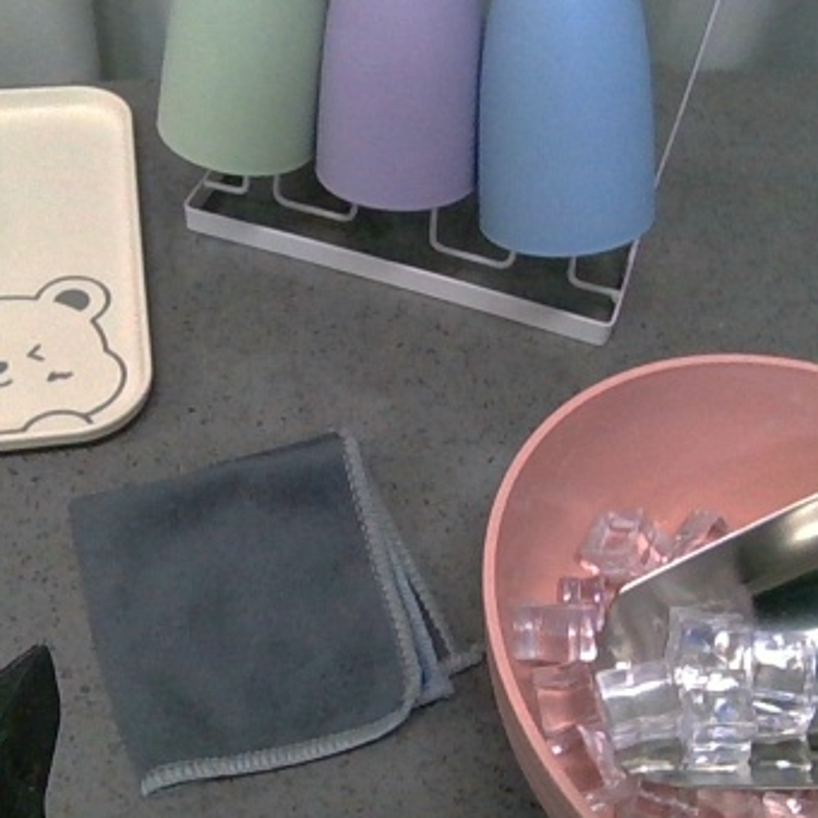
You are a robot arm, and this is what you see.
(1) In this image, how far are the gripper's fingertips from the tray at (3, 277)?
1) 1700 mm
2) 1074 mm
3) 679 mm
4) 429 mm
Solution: 4
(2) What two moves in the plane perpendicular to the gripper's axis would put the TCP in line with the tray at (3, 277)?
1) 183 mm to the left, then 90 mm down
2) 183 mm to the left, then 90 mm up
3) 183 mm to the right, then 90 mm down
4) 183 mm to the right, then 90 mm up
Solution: 1
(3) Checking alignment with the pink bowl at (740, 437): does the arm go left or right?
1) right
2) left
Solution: 1
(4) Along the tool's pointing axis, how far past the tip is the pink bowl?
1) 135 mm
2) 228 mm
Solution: 2
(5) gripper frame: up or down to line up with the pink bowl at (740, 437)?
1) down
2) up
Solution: 1
